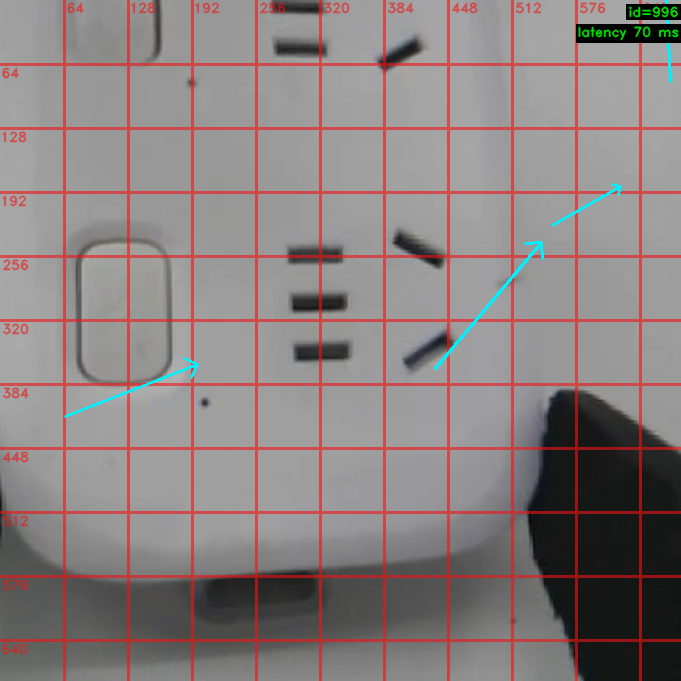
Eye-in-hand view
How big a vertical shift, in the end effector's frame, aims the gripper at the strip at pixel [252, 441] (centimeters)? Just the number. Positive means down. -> -1.2
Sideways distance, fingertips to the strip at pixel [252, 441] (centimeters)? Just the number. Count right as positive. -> -0.3
